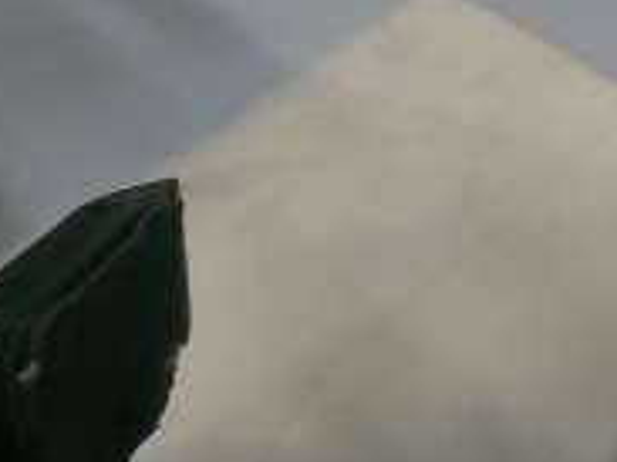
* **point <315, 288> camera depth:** 173 mm
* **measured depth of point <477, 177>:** 184 mm
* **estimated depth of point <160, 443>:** 157 mm
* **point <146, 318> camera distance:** 73 mm
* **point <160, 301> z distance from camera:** 76 mm
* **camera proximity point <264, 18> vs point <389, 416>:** point <389, 416>
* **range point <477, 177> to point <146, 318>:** 127 mm
